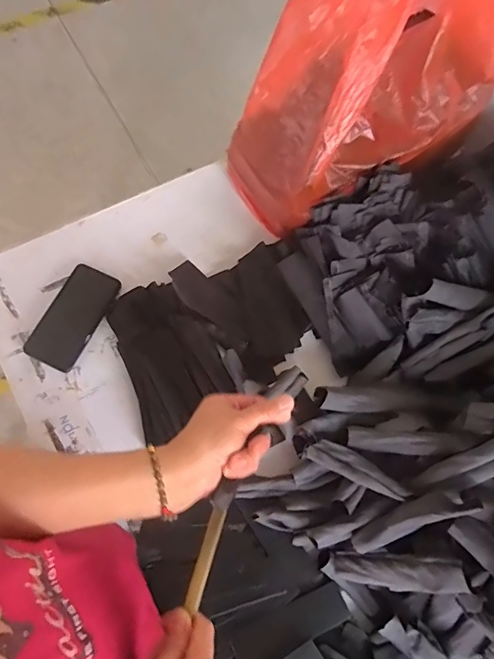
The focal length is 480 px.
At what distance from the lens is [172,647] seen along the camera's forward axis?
0.385 meters

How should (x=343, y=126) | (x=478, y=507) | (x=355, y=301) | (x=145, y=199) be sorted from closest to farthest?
(x=478, y=507) → (x=343, y=126) → (x=355, y=301) → (x=145, y=199)

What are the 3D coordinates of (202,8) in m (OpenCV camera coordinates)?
(-0.188, -1.278, 1.986)

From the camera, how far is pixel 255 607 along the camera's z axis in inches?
22.63

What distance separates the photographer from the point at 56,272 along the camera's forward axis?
2.419 ft

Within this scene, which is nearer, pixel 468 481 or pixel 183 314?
pixel 468 481

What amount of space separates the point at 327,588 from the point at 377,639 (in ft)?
0.297

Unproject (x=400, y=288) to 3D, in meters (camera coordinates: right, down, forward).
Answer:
(0.213, -0.055, 0.696)

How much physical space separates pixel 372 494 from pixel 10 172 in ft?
5.789

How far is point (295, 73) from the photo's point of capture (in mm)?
656

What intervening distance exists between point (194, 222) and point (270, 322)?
22.6cm

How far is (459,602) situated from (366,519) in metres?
0.127

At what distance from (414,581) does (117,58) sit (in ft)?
6.787

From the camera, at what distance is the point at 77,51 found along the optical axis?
75.71 inches

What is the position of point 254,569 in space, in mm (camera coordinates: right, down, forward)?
(8, 313, 605)

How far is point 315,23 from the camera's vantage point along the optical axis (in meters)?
0.603

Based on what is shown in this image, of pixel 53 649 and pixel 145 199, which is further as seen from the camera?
pixel 145 199

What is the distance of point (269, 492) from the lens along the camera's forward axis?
0.650 m

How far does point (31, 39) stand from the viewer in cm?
192.1

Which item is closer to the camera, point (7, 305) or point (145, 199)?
point (7, 305)

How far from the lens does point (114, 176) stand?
1852mm

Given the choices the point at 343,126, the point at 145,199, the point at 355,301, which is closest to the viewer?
the point at 343,126

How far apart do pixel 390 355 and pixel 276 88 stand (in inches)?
15.82
